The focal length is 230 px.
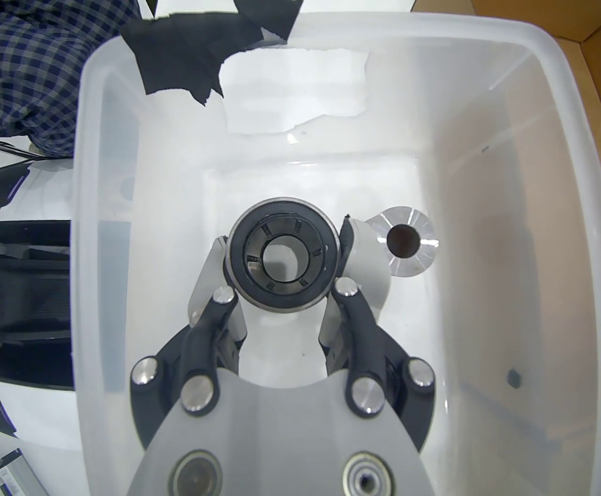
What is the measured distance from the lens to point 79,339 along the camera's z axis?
68mm

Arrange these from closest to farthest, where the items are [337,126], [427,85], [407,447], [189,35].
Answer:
1. [407,447]
2. [189,35]
3. [427,85]
4. [337,126]

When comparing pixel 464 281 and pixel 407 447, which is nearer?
pixel 407 447

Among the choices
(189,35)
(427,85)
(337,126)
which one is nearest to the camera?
(189,35)

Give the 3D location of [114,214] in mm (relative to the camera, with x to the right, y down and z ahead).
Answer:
(-70, -9, 87)

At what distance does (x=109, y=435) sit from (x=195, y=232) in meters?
0.120

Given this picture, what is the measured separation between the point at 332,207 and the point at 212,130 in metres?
0.096

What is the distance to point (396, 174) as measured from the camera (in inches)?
6.82

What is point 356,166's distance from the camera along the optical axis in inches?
6.89

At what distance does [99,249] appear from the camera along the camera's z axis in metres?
0.076

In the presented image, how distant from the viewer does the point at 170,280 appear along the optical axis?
15.2cm

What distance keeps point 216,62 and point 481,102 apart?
0.136m

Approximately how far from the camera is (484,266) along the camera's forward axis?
123 millimetres

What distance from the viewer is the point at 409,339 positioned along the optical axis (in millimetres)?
159

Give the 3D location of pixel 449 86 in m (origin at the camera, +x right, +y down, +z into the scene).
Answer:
(0.083, -0.078, 0.110)

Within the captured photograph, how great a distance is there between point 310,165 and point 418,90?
0.084 meters

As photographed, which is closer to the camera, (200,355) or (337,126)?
(200,355)

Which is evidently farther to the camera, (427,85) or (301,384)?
(301,384)

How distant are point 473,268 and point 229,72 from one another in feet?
0.556

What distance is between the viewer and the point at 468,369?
0.448 feet

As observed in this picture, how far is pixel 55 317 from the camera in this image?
0.435 meters

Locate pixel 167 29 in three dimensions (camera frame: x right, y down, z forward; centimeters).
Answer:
(-4.5, -7.6, 7.7)

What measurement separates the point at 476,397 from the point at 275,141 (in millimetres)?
212
